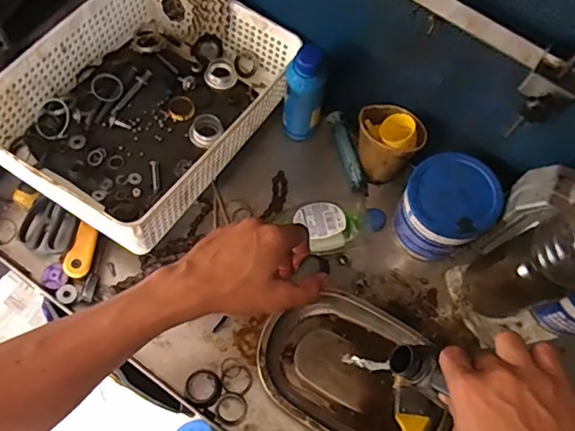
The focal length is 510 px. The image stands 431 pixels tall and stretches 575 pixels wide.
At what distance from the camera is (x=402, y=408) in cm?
54.6

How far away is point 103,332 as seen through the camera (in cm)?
38.6

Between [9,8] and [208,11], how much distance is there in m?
0.28

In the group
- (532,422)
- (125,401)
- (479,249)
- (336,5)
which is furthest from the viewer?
(125,401)

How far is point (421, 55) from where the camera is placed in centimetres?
56.1

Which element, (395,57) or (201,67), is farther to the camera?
(201,67)

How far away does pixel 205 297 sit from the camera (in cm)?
40.9

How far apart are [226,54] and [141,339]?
1.416 feet

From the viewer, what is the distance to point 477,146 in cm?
60.4

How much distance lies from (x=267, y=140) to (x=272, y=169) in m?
0.04

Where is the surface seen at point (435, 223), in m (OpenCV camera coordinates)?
(0.165, 0.011, 0.570)

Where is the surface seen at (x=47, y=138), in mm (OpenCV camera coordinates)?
(-293, -92, 621)

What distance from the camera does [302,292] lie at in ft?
1.42

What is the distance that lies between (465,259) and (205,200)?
1.111ft

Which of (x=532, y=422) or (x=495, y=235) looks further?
(x=495, y=235)

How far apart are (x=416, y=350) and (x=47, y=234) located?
0.45 m

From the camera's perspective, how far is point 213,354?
0.58m

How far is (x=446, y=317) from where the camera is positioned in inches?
24.33

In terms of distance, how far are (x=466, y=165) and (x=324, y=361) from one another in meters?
0.28

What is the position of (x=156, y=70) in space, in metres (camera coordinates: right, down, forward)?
(-0.169, -0.184, 0.665)

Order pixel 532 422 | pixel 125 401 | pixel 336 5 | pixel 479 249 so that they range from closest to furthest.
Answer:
pixel 532 422 → pixel 336 5 → pixel 479 249 → pixel 125 401

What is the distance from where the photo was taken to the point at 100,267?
2.020 ft

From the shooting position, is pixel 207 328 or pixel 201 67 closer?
pixel 207 328
